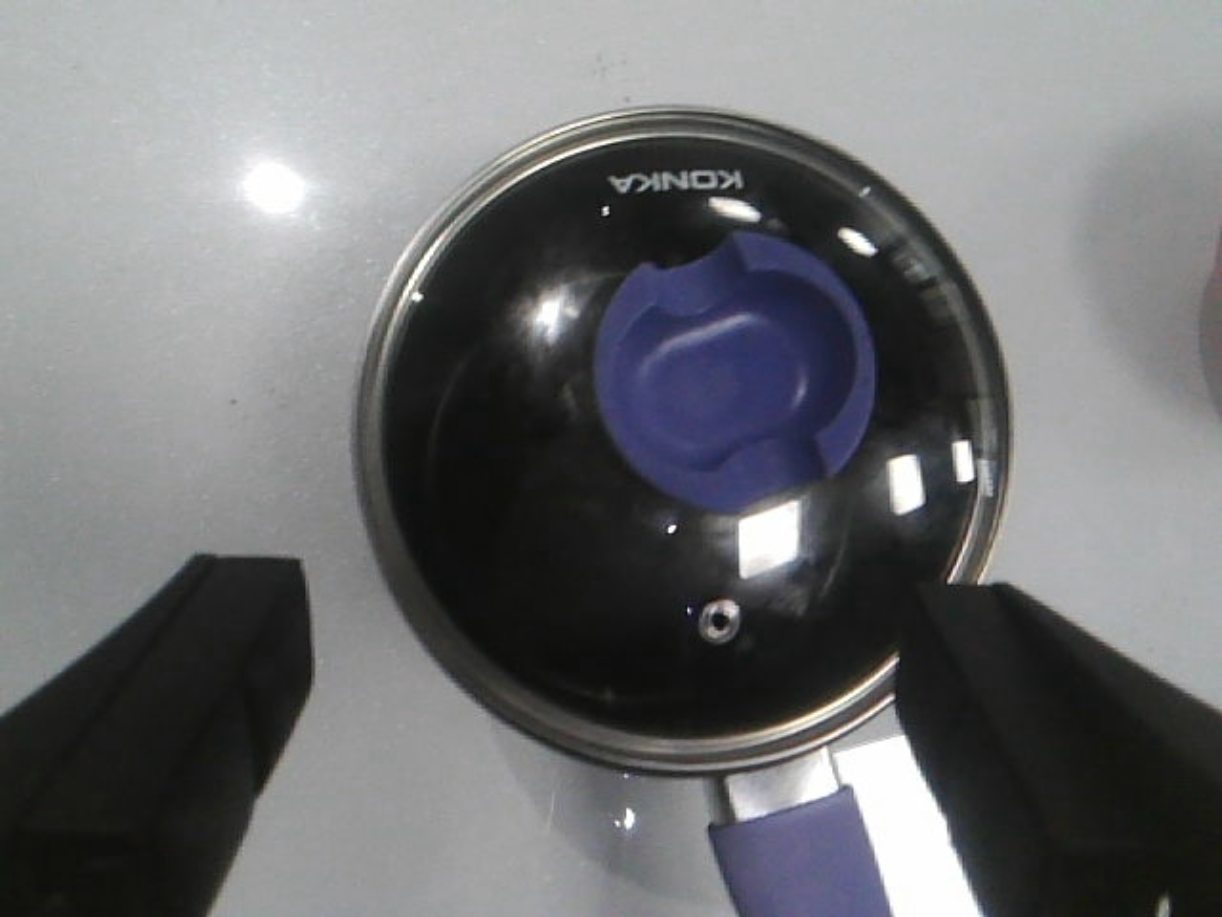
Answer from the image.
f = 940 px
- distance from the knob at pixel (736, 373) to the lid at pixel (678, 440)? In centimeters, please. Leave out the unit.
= 2.0
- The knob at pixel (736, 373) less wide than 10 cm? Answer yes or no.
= Yes.
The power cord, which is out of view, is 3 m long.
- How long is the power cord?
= 3 m long
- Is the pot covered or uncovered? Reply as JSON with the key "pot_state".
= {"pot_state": "covered"}
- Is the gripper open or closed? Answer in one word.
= Open
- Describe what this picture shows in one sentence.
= A pot with a purple handle and a glass lid with a purple knob sits on a shiny light grey surface, with two black gripper fingers reaching in from the bottom corners.
